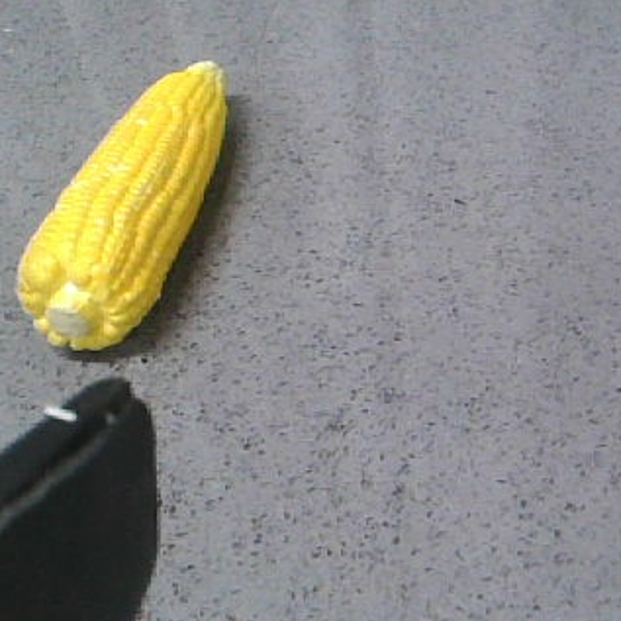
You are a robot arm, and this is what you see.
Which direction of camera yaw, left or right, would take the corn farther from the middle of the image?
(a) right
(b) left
(a) right
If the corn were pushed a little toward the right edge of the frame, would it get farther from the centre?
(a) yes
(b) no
(b) no
